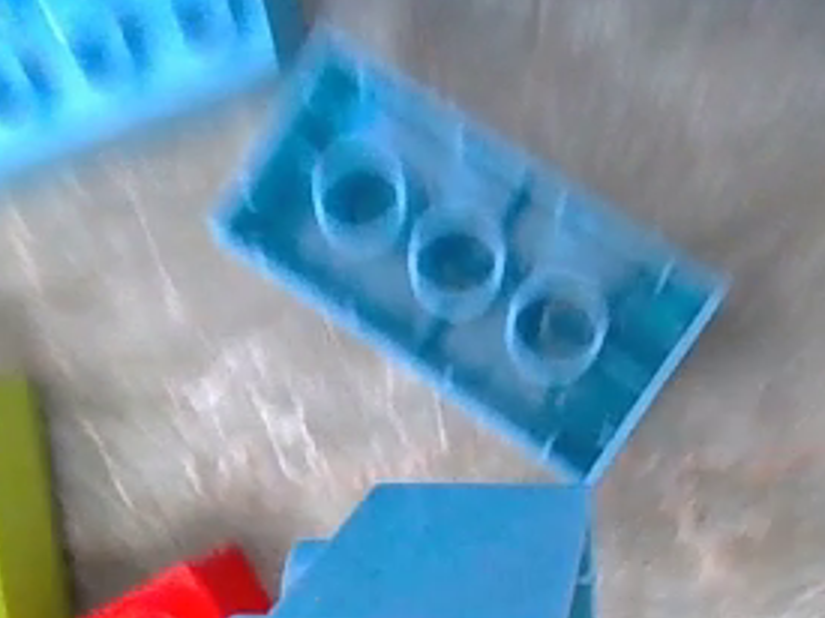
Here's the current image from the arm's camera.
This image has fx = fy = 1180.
### Would nudging the camera rightward bring the angled light blue brick located at <547, 313> closer to the middle of the view? Return JSON.
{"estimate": "yes"}

### Suppose a half-photo thumbnail must exclude the angled light blue brick located at <547, 313>. Which half, right or left, should it show? Return JSON.
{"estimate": "left"}

